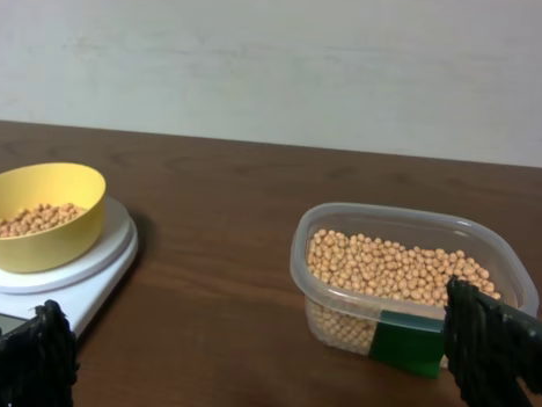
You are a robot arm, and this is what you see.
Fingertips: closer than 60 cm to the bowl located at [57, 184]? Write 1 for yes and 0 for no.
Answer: 1
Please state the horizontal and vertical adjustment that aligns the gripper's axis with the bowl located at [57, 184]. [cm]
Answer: The in-plane displacement from the gripper axis to the bowl located at [57, 184] amounts to 18.6 cm to the left and 7.0 cm down.
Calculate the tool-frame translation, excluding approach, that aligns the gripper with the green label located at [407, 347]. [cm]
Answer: Aligning the claw with the green label located at [407, 347] in gripper coordinates takes 10.8 cm to the right and 12.5 cm down.
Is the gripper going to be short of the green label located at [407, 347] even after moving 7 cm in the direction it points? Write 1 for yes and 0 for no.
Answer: 1
